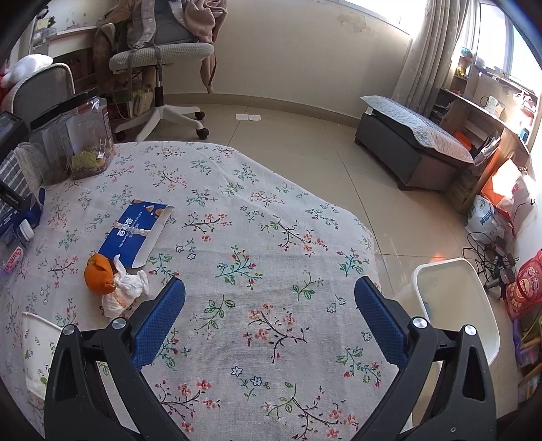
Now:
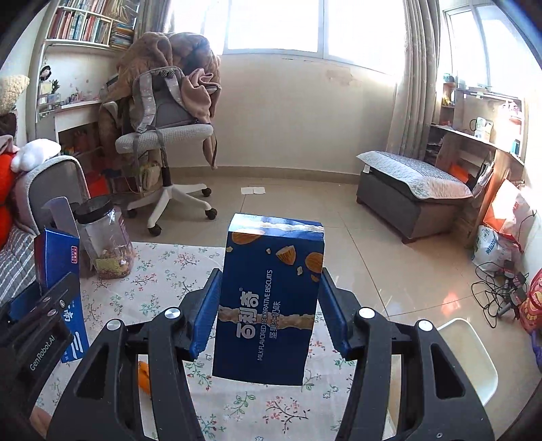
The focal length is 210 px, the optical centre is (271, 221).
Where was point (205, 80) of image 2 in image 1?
[211, 4]
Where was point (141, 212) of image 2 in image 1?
[130, 134]
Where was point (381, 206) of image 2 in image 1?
[380, 148]
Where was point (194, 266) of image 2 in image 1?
[178, 157]
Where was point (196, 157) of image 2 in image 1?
[193, 84]
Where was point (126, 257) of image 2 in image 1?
[104, 152]
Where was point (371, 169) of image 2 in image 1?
[374, 111]
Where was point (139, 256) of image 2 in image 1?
[120, 154]
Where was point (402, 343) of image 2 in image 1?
on the gripper
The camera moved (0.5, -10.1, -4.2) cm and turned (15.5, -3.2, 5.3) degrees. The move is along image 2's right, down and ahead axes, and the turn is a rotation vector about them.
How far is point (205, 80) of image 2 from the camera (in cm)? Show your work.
In image 1: (211, 4)
Lens distortion: too large to triangulate
Depth ≈ 90.2 cm
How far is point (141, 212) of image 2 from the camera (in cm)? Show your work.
In image 1: (130, 134)
Lens distortion: too large to triangulate
Depth ≈ 113.8 cm
